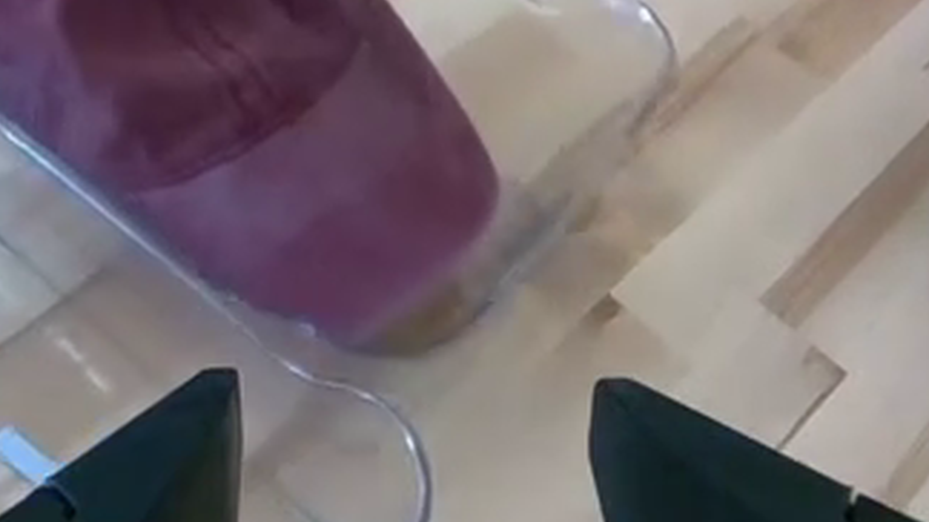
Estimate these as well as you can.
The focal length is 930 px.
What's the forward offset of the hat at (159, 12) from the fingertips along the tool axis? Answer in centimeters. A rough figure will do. Something like 22 centimeters.
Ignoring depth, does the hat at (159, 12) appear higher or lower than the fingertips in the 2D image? The hat at (159, 12) is higher in the 2D image.
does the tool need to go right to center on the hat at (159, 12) Nope.
